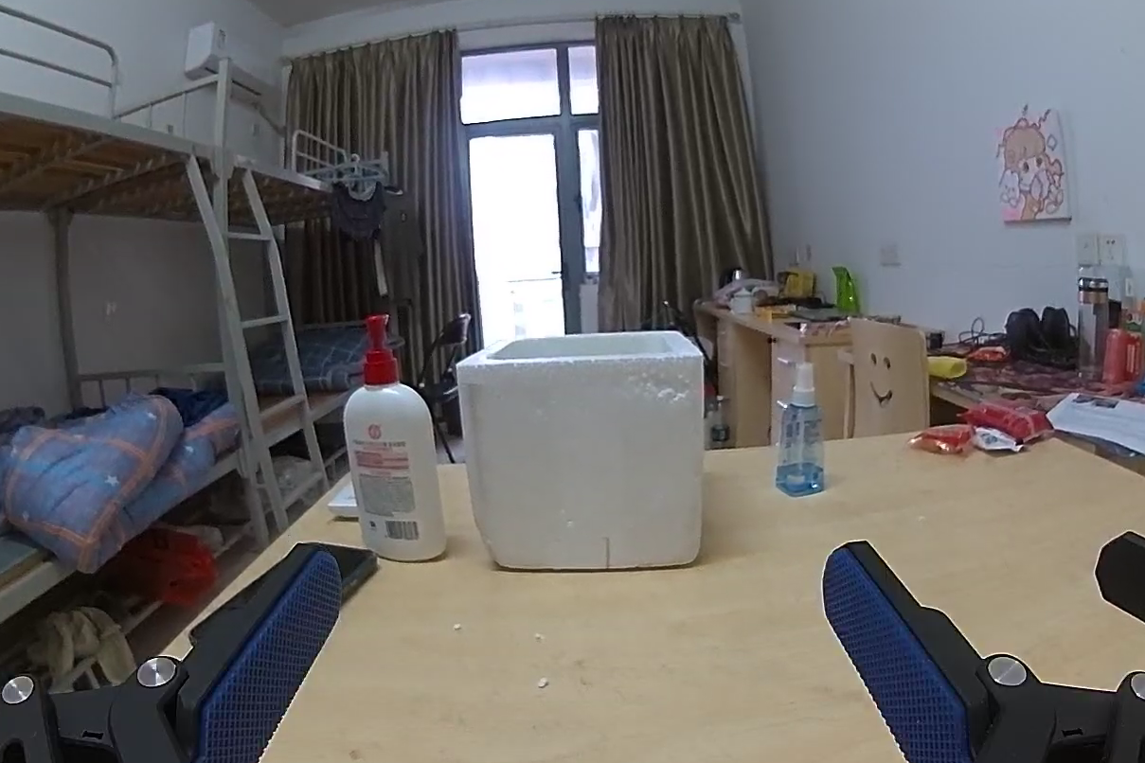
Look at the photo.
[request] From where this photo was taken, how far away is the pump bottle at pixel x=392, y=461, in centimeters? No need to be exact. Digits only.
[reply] 42
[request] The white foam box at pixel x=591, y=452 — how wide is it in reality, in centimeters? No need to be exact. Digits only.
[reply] 17
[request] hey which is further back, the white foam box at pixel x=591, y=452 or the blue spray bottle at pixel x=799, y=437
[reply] blue spray bottle
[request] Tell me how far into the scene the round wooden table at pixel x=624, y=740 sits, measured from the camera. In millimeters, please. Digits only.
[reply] 242
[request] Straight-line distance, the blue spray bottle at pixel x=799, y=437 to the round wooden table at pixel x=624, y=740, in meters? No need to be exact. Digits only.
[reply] 0.36
